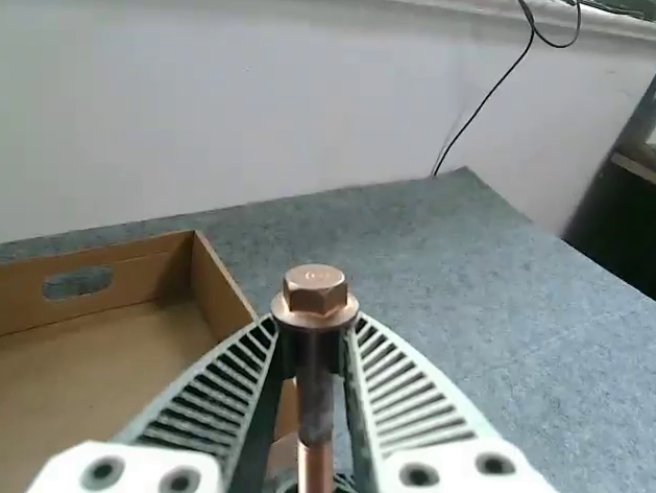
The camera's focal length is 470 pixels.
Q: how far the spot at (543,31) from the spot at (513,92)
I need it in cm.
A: approx. 9.3 centimeters
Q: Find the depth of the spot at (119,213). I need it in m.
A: approx. 0.458 meters
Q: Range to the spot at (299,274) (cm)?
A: approx. 11.5 centimeters
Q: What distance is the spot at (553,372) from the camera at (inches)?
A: approx. 17.2 inches
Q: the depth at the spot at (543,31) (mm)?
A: approx. 664 millimeters
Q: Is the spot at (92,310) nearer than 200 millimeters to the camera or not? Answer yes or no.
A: no
